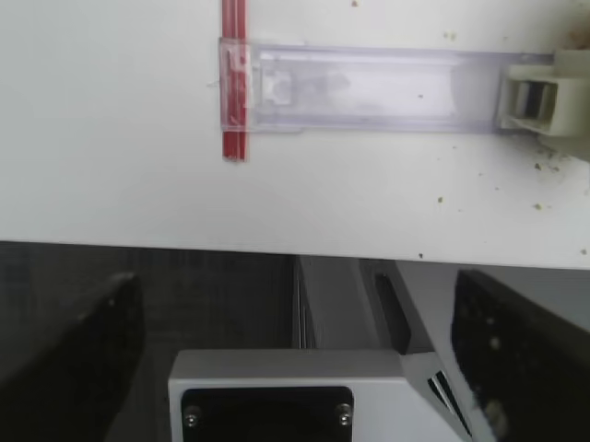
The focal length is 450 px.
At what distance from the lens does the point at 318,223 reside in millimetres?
222

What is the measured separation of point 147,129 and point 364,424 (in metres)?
0.178

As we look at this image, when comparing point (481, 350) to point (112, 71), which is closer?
point (481, 350)

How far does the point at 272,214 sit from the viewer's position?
0.220m

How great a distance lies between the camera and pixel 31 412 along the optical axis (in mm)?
61

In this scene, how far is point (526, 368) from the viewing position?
75mm

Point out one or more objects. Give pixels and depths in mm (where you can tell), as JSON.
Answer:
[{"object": "clear plastic rack", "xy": [369, 87]}, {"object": "red strip", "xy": [233, 78], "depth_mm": 200}]

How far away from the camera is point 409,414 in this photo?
0.226 meters

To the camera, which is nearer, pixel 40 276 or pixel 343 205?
pixel 343 205

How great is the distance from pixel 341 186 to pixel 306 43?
6.6 cm

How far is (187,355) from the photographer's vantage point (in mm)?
234

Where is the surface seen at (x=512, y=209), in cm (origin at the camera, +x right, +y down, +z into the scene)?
(10.4, 0.4, 21.8)

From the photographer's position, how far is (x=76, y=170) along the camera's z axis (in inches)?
8.45

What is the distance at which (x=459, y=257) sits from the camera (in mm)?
227

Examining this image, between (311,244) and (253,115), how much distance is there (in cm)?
7.0

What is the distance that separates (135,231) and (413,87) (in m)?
0.148

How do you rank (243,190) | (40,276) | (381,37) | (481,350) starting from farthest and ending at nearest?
1. (40,276)
2. (243,190)
3. (381,37)
4. (481,350)

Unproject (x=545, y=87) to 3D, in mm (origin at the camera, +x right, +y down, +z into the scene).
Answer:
(92, -42, 167)
